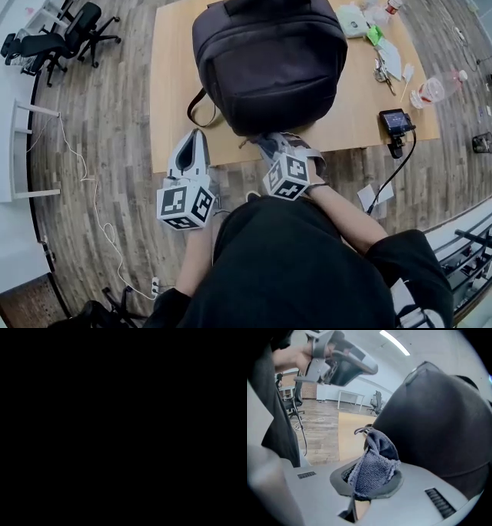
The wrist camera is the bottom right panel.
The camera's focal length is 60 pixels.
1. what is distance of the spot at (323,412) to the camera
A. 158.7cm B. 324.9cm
A
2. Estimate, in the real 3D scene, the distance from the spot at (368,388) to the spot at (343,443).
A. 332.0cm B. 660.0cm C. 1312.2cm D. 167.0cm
A
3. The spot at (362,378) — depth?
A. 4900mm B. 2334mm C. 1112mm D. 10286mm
B
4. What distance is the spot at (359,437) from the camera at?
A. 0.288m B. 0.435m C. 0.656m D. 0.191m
A
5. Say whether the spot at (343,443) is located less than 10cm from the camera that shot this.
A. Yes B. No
B
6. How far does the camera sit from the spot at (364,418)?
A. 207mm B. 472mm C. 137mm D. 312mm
B
